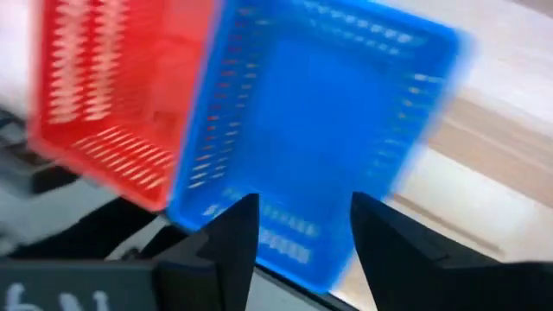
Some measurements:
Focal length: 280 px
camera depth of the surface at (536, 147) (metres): 0.163
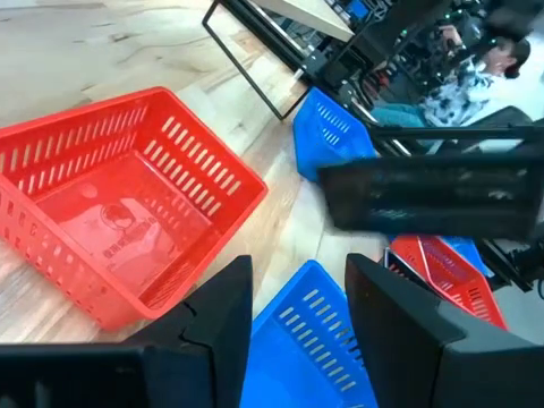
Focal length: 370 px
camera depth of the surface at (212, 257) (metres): 0.207
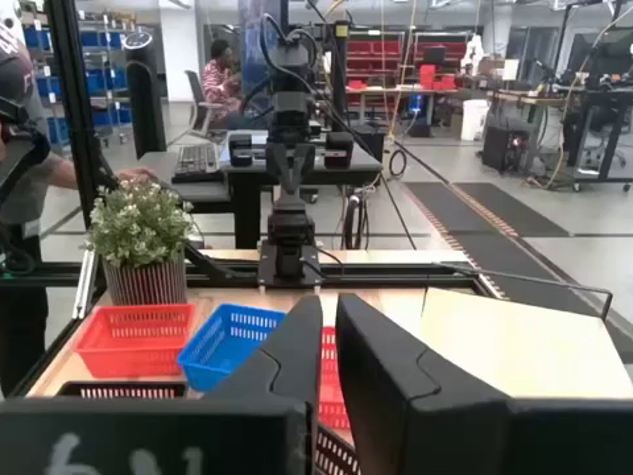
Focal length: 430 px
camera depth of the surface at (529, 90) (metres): 4.512
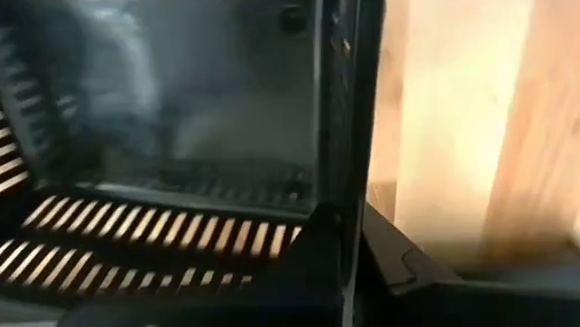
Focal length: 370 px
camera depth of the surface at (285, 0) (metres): 0.126
